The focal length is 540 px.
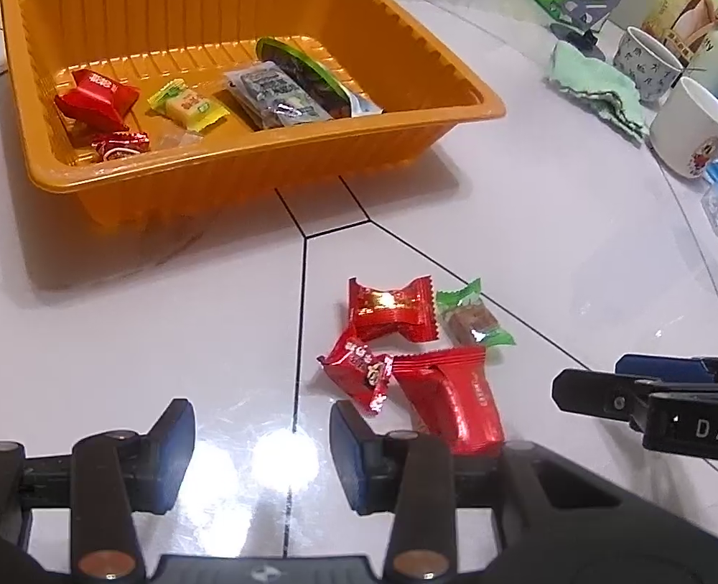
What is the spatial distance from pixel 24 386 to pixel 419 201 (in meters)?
0.256

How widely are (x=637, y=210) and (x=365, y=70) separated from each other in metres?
0.272

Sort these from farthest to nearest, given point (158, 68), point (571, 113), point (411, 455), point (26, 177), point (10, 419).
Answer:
1. point (571, 113)
2. point (158, 68)
3. point (26, 177)
4. point (10, 419)
5. point (411, 455)

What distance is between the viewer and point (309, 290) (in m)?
0.280

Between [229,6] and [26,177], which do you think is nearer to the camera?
[26,177]

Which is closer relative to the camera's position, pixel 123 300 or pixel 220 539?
pixel 220 539

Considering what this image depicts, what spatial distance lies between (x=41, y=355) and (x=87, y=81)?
16.4 centimetres

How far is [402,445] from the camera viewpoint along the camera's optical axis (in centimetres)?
10.4

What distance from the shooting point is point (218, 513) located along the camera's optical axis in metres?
0.204

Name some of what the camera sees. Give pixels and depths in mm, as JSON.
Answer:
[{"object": "yellow candy", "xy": [189, 105], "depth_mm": 309}, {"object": "red candy", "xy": [393, 309], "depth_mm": 266}, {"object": "green-wrapped candy", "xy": [474, 322], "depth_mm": 282}, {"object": "larger red packet", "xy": [454, 401], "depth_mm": 231}, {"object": "green cloth", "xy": [598, 88], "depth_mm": 504}, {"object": "small red packet", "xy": [357, 368], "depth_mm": 239}]

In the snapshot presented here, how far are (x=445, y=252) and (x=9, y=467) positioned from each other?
281mm

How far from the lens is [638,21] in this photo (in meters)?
1.058

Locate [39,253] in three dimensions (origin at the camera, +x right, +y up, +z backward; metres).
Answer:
(-0.163, 0.020, -0.239)

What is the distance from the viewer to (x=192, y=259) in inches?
10.51

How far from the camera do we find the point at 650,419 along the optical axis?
0.177 meters

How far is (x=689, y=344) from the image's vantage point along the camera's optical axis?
363 millimetres

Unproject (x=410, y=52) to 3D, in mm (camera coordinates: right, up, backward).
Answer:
(41, 169, -355)

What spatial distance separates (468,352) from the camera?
251 millimetres
